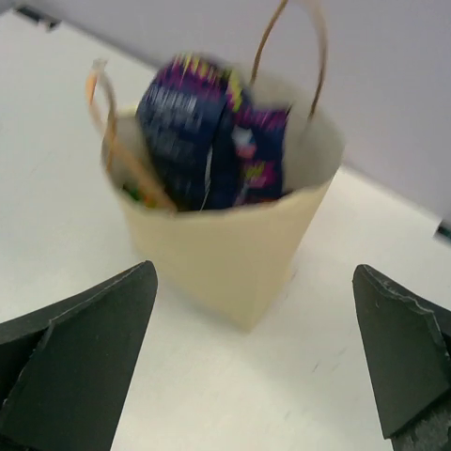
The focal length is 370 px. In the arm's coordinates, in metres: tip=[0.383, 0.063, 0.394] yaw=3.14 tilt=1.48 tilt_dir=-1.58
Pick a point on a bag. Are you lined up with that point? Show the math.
Bag: at (227, 248)
Going straight down, the gripper lands at: (225, 410)
Error right in the picture ≈ -0.012 m
Error up in the picture ≈ 0.098 m
Picture right, in the arm's axes = (cos(yaw), sin(yaw)) = (cos(3.14), sin(3.14)) = (-1.000, 0.002)
Picture up, in the arm's axes = (-sin(yaw), cos(yaw)) = (-0.002, -1.000)
Move = error right · picture right + error up · picture up = -0.012 · (-1.000, 0.002) + 0.098 · (-0.002, -1.000) = (0.012, -0.098) m
Target = tip + move = (0.383, 0.063) + (0.012, -0.098) = (0.395, -0.035) m
Length of the move = √(0.012² + (-0.098)²) = 0.099 m
Lined up (within 0.02 m)? 0.099 ≥ 0.02, so no
